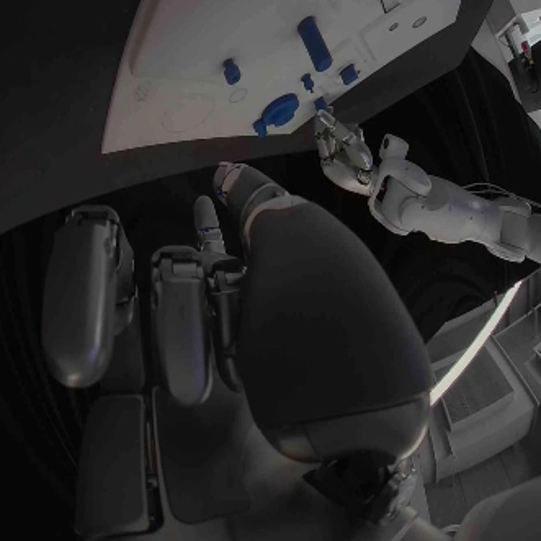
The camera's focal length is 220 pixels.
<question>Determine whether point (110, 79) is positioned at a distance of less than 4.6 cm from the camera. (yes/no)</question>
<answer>No.</answer>
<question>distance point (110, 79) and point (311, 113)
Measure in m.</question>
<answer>0.375 m.</answer>
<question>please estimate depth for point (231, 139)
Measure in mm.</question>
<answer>342 mm.</answer>
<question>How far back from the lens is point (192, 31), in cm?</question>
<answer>9.8 cm.</answer>
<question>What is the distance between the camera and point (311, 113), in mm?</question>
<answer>390 mm.</answer>
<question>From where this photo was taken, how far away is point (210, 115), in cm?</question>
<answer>23.1 cm.</answer>
